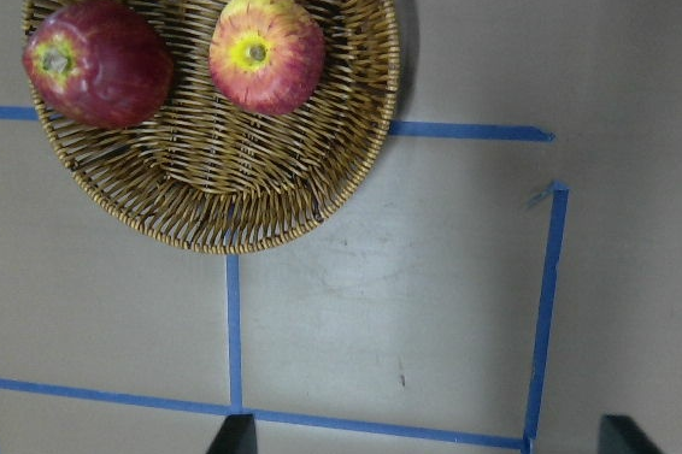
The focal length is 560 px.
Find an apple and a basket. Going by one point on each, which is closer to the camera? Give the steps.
Apple: at (265, 53), depth ≈ 32.7 cm
Basket: at (210, 177), depth ≈ 41.5 cm
Compare the depths: 32.7 < 41.5
Answer: apple
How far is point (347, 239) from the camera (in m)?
0.42
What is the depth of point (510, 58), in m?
0.37
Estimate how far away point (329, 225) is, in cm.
41.9
